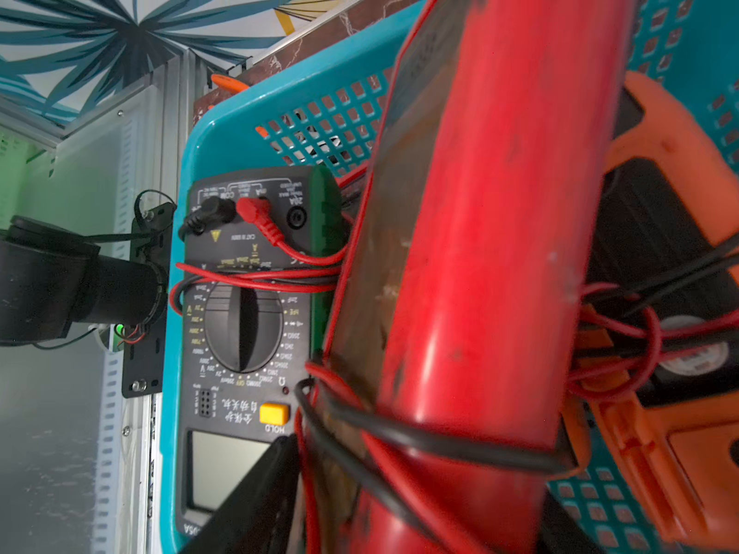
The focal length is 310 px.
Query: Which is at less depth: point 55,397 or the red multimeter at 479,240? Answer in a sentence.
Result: The red multimeter at 479,240 is nearer.
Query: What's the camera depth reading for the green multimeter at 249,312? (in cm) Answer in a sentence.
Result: I'd estimate 14.5 centimetres.
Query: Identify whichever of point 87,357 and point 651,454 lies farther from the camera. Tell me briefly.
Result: Point 87,357, by depth.
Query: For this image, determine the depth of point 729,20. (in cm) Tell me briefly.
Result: Maybe 14.2 centimetres.
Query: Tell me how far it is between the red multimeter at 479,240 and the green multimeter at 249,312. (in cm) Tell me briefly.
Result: Around 12.1 centimetres.
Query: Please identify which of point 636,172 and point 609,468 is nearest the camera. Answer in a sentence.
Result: I'd say point 636,172.
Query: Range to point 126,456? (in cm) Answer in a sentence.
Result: Point 126,456 sits about 34.5 centimetres away.
